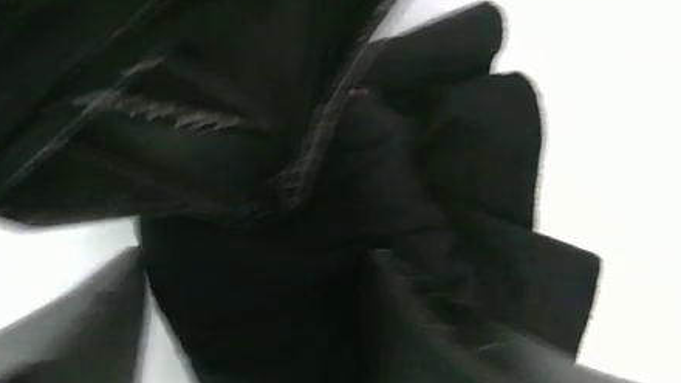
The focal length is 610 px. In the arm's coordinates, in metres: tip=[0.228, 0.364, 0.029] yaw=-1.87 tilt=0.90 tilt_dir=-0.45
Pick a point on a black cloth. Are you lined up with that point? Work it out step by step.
Black cloth: at (431, 166)
Spot straight below the gripper: (252, 250)
Offset right in the image: about 0.046 m
Offset up in the image: about 0.020 m
Image right, in the arm's axes = (cos(yaw), sin(yaw)) = (cos(-1.87), sin(-1.87)) = (-0.295, -0.956)
Image up, in the arm's axes = (-sin(yaw), cos(yaw)) = (0.956, -0.295)
Move = offset right * image right + offset up * image up = 0.046 * (-0.295, -0.956) + 0.020 * (0.956, -0.295) = (0.006, -0.050) m
New position = tip + move = (0.228, 0.364) + (0.006, -0.050) = (0.234, 0.314) m
Length of the move = sqrt(0.006^2 + (-0.050)^2) = 0.050 m
Lined up (within 0.02 m)? 0.050 >= 0.02, so no
